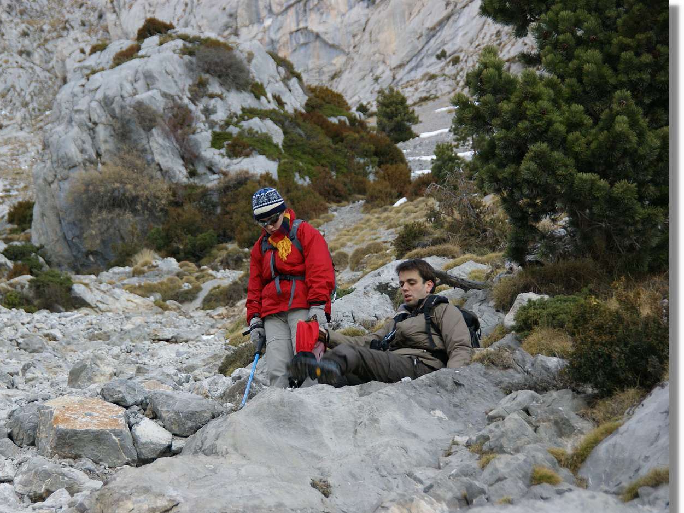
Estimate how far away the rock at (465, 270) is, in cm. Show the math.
Endpoints: (447, 273), (489, 265)
Actual span: about 27.5 cm
Span in the image = sqrt((489 - 447)^2 + (273 - 265)^2) = 43 px
Focal length: about 3050 px
Depth = focal length * actual span / span in the image = 3050 * 27.5 / 43 = 1950.6 cm
